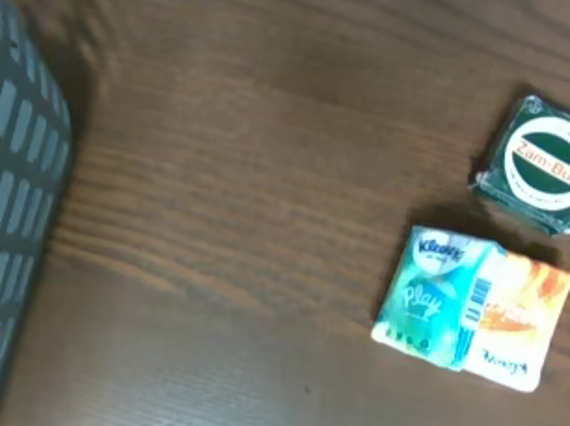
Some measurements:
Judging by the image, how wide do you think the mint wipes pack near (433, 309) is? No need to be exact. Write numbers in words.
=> two inches
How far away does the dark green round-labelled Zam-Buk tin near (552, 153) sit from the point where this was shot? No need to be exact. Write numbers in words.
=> fourteen inches
